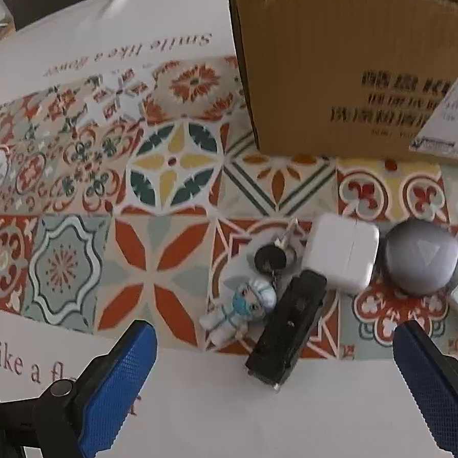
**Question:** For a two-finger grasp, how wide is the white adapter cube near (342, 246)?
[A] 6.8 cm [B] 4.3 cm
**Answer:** [B]

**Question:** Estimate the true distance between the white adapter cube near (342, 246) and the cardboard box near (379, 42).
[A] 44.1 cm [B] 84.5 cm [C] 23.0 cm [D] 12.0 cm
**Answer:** [D]

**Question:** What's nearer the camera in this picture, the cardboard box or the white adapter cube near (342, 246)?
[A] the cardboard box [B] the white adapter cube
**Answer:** [A]

